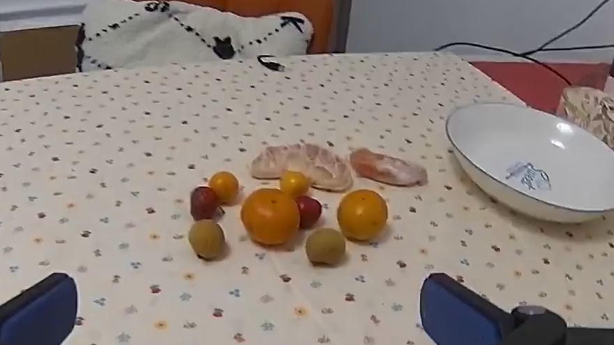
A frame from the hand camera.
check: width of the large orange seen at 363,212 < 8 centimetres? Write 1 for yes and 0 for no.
1

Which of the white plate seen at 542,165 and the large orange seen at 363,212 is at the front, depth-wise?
the large orange

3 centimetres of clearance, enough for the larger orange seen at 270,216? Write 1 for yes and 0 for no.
0

